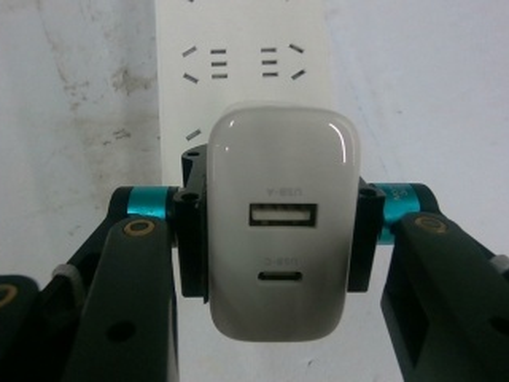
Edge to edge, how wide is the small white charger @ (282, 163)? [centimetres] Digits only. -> 3.5
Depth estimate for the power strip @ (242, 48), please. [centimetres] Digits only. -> 17.2
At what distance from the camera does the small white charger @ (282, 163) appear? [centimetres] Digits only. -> 8.1
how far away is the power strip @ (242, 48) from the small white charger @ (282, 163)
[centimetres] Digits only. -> 11.2
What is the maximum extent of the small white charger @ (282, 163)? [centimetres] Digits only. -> 6.0
